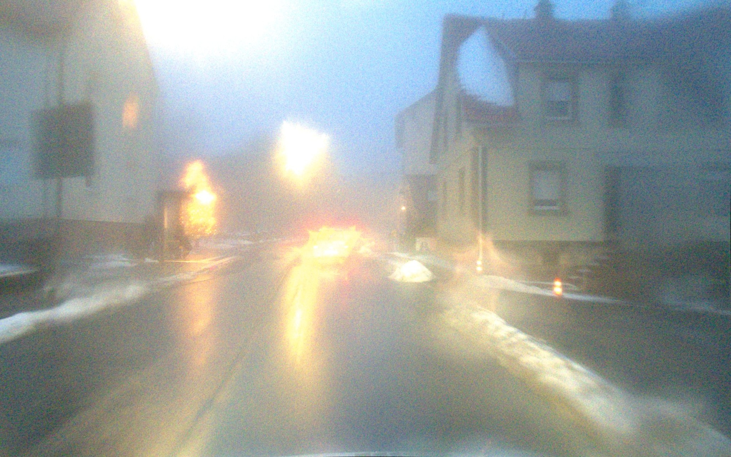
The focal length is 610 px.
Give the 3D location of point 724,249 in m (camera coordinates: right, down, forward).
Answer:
(11.21, 0.75, 19.51)

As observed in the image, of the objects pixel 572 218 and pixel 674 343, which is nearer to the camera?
pixel 674 343

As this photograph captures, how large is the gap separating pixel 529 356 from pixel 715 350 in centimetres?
283

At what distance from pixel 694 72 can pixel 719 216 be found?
447 cm

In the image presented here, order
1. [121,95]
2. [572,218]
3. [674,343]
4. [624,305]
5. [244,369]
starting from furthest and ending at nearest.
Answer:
[121,95] > [572,218] > [624,305] > [674,343] > [244,369]

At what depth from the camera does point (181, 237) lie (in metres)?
24.4

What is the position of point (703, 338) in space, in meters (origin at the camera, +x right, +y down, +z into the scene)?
(5.13, 1.68, 9.52)

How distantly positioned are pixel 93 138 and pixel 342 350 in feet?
29.5

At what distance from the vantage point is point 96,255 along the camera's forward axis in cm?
2319

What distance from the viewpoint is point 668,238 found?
718 inches

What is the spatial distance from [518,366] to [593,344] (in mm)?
1530

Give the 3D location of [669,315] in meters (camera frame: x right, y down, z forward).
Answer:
(6.56, 1.91, 13.53)

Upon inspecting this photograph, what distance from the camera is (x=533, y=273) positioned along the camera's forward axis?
19481 millimetres

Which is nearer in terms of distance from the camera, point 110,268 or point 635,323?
point 635,323

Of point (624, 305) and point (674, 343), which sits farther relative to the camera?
point (624, 305)

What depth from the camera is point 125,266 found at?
65.8ft

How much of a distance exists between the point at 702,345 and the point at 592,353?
261 cm

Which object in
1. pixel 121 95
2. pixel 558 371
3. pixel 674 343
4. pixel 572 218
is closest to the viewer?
pixel 558 371

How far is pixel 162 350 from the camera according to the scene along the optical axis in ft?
24.3

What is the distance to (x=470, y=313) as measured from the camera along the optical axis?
31.6 feet

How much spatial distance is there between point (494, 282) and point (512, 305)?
5211 millimetres

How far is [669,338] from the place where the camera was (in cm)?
875

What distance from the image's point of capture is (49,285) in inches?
534
